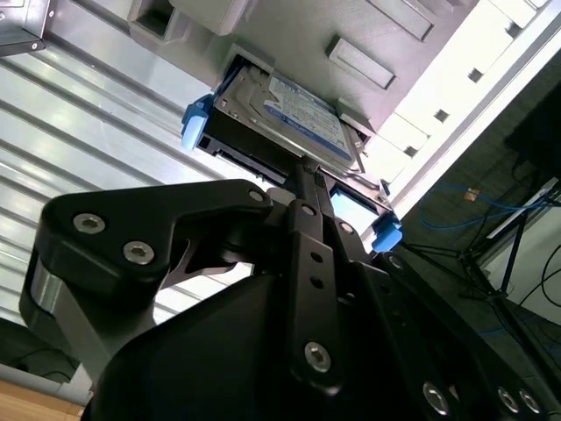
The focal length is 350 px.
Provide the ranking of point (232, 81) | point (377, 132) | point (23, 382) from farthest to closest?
point (23, 382)
point (377, 132)
point (232, 81)

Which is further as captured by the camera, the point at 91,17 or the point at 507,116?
the point at 507,116

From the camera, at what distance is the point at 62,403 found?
70.7cm

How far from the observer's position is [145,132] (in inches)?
12.60

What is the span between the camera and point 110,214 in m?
0.079

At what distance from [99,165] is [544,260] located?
4.710ft

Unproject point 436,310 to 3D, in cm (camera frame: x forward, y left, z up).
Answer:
(9.8, -4.5, -2.9)

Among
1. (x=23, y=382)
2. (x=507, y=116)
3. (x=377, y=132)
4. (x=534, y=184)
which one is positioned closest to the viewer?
(x=377, y=132)

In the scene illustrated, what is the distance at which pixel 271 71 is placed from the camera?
0.809 feet

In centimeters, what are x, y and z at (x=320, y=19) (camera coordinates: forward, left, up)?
(26.1, -3.1, 14.3)

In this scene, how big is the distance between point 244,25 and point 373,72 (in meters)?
0.107

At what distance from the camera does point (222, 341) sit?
0.067 meters

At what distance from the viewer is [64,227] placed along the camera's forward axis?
6.9 centimetres

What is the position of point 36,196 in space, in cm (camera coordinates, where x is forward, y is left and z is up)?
(35.9, 25.4, 1.2)

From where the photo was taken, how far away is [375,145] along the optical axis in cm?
31.9

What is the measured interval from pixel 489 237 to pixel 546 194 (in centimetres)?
19.3

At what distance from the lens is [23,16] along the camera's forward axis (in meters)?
0.261

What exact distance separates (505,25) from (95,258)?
1.076 ft

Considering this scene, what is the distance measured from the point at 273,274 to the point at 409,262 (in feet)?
4.659

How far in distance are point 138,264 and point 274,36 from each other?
24.7 centimetres

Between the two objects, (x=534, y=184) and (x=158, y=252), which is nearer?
(x=158, y=252)

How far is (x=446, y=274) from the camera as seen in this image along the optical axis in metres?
1.420
